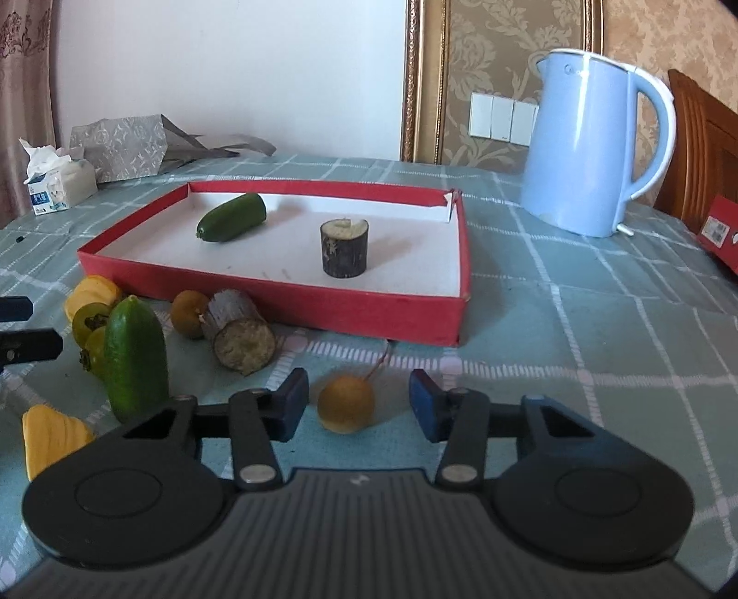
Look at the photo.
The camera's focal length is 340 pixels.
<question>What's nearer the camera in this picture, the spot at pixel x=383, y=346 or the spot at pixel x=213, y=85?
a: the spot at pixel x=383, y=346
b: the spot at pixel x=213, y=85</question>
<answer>a: the spot at pixel x=383, y=346</answer>
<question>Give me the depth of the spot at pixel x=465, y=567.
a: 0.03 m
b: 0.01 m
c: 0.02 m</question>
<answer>a: 0.03 m</answer>
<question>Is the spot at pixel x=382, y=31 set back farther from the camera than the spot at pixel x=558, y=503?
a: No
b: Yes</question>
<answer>b: Yes</answer>
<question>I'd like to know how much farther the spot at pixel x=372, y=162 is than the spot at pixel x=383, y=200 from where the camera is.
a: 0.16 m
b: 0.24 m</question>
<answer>b: 0.24 m</answer>
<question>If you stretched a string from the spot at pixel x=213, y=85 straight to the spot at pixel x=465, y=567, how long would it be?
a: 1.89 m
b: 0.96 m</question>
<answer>b: 0.96 m</answer>
